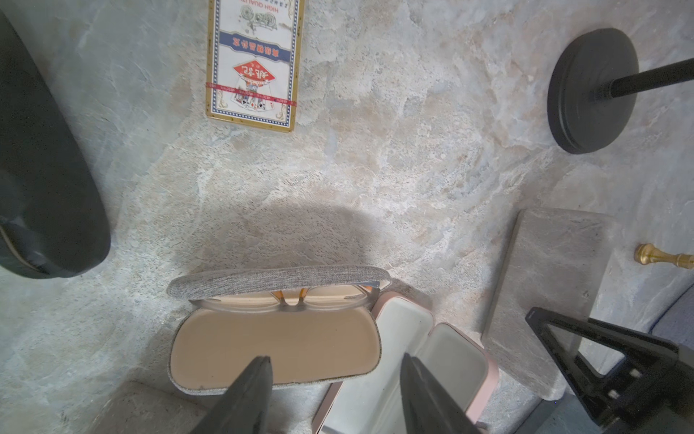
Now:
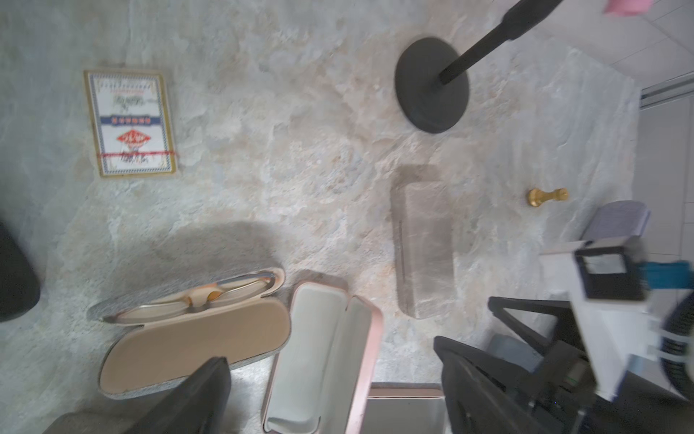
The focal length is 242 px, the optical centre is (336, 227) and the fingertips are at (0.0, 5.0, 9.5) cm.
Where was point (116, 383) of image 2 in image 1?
[188, 372]
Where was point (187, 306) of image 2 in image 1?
[277, 300]
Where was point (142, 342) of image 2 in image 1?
[216, 325]
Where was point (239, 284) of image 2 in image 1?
[336, 286]
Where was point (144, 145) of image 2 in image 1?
[265, 85]
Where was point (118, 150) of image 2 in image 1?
[233, 84]
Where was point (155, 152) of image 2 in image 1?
[276, 99]
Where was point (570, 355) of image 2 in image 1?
out of view
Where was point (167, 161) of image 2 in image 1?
[287, 114]
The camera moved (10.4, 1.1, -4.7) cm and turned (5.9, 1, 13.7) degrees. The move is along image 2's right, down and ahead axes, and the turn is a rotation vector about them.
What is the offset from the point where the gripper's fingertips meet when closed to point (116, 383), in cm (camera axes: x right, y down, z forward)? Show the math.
Match in image 1: (188, 372)
Lens distortion: small
With the camera's turn undone = (188, 372) rotated by (-5.9, -1, -13.7) degrees = (215, 445)
Shift in x = 215 - 116 = 99 px
Pixels from centre = 215 - 336 = -121 px
Depth = (focal length * move right - pixels from centre * move ahead) / shift = (242 * 10.4 - (-121) * (-4.7)) / 99 = (2516.8 - 568.7) / 99 = 1948.1 / 99 = 19.7 cm
Right of the camera ≈ -18.0 cm
Down from the camera ≈ 11.8 cm
From the fingertips = (right, down, depth) - fingertips = (-18.0, 11.8, 19.7) - (0.0, 5.0, 9.5) = (-18.0, 6.8, 10.2) cm
Would closing now pinch that exact spot? no
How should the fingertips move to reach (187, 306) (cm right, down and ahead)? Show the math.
Match in image 1: (277, 300)
Lens distortion: small
With the camera's turn undone = (277, 300) rotated by (-5.9, -1, -13.7) degrees = (293, 341)
Shift in x = 293 - 187 = 106 px
Pixels from centre = 293 - 336 = -43 px
Depth = (focal length * move right - pixels from centre * move ahead) / shift = (242 * 10.4 - (-43) * (-4.7)) / 106 = (2516.8 - 202.1) / 106 = 2314.7 / 106 = 21.8 cm
Right of the camera ≈ -13.4 cm
Down from the camera ≈ 6.6 cm
From the fingertips = (right, down, depth) - fingertips = (-13.4, 6.6, 21.8) - (0.0, 5.0, 9.5) = (-13.4, 1.6, 12.3) cm
Would closing now pinch that exact spot? no
